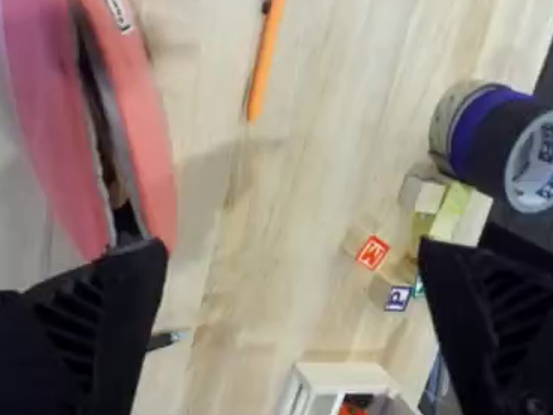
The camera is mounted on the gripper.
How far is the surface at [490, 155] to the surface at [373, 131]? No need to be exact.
Around 10 centimeters, point to point.
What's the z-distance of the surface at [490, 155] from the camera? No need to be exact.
Its depth is about 47 centimeters.
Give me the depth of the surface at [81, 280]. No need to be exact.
The camera is 15 centimeters from the surface at [81, 280].
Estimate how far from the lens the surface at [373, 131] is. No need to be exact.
51 centimeters or so.
